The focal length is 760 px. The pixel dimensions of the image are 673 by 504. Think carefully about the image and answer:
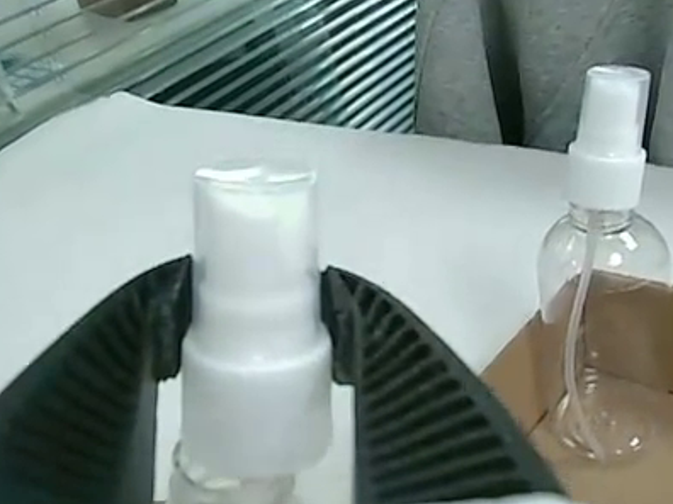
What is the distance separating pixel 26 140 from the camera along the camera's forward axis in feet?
2.58

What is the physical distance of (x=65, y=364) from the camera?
0.10m

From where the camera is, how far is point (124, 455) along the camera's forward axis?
9.6 centimetres

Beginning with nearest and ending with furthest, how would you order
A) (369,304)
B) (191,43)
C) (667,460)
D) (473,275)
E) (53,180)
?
(369,304), (667,460), (473,275), (53,180), (191,43)

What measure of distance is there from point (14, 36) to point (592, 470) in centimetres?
71.9

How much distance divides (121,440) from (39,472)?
0.038 ft

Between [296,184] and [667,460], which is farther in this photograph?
[667,460]

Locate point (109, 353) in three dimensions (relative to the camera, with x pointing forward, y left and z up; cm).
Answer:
(10.7, 3.2, -1.4)

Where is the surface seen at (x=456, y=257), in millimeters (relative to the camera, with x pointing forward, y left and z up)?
(458, -70, -3)

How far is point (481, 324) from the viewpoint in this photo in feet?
1.32

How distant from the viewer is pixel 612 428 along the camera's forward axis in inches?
12.39

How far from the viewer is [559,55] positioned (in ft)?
1.66

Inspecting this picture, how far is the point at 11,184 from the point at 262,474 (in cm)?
62.8

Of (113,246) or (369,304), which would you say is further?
(113,246)

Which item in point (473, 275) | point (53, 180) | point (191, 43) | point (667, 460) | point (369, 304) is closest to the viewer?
point (369, 304)

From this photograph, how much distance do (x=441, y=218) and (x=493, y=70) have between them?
0.437 ft

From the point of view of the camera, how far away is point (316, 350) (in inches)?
5.29

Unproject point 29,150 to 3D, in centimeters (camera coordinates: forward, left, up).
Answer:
(75.9, 31.2, 10.3)

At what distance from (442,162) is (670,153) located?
5.92 inches

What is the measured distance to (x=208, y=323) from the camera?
131 millimetres

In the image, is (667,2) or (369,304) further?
(667,2)

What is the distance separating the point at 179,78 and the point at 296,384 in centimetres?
88.2

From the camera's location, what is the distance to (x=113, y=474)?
0.09 meters
